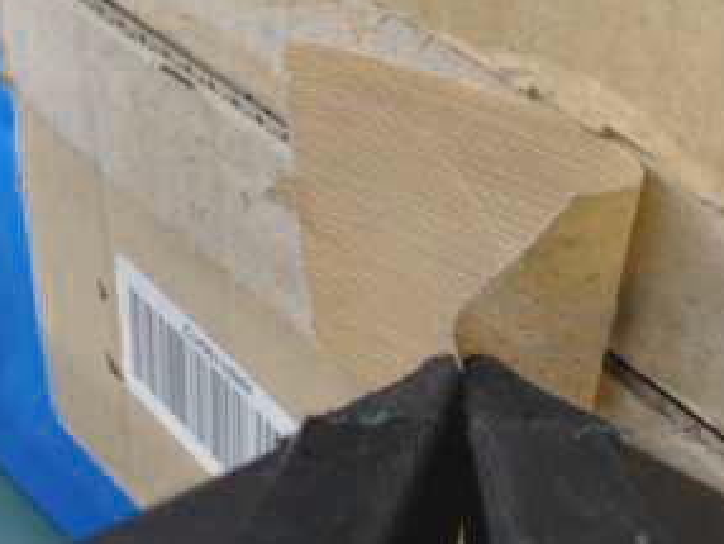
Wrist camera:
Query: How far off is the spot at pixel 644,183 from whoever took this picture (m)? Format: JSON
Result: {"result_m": 0.180}
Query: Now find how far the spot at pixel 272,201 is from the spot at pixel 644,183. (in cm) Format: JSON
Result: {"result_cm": 7.4}
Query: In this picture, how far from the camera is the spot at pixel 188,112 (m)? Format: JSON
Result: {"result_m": 0.252}
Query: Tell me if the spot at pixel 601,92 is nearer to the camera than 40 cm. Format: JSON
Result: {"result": true}
